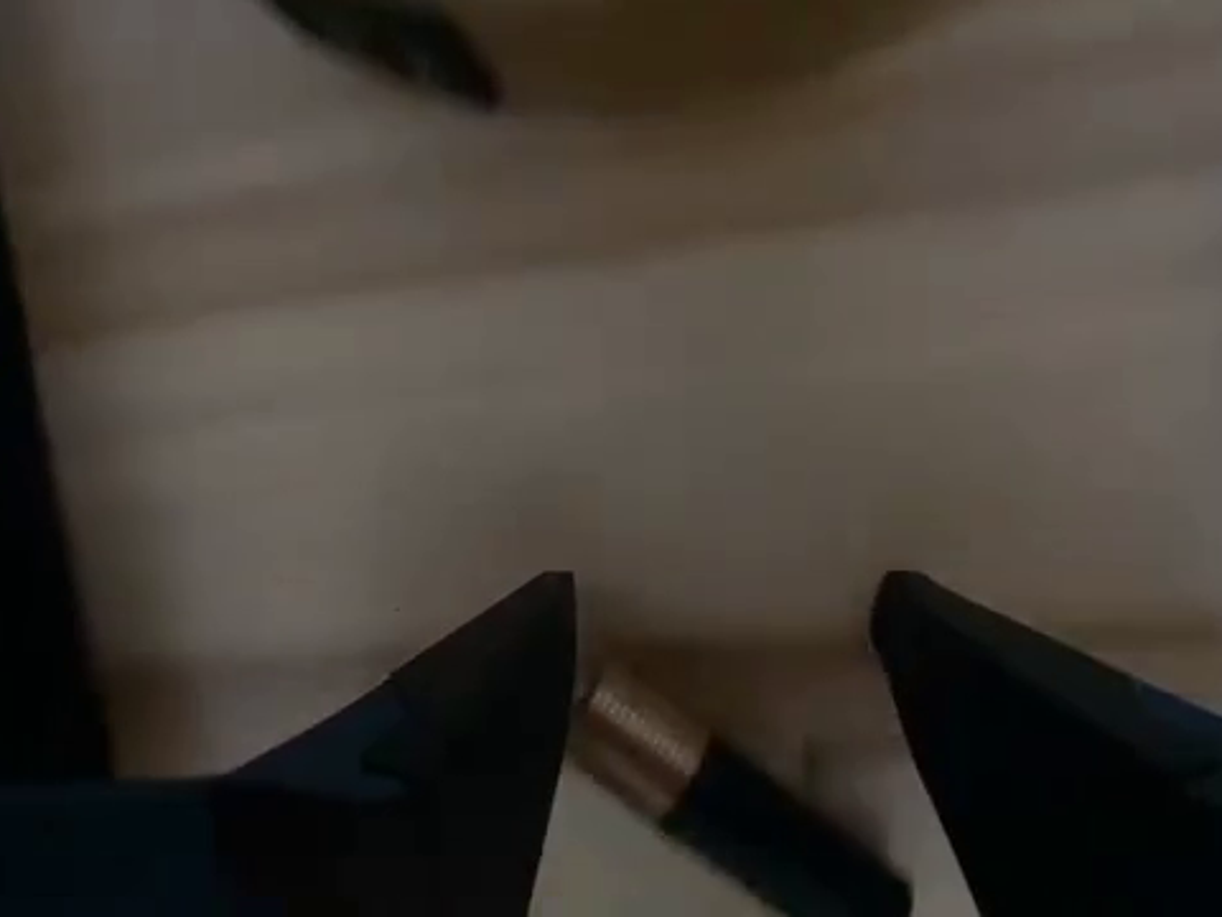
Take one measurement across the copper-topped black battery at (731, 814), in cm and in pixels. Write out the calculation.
Actual size ≈ 1.4 cm
Endpoints: (700, 857), (763, 771)
Size in the image = √((763 − 700)² + (857 − 771)²) = 107 px
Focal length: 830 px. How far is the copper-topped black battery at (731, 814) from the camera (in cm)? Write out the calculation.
Distance = focal length × actual size ÷ size in the image = 830 × 1.4 ÷ 107 = 10.9 cm
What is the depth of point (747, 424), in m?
0.111
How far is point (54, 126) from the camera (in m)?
0.114
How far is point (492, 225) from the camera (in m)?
0.110
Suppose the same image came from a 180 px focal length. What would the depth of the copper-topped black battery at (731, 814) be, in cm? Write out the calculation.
Distance = focal length × actual size ÷ size in the image = 180 × 1.4 ÷ 107 = 2.4 cm
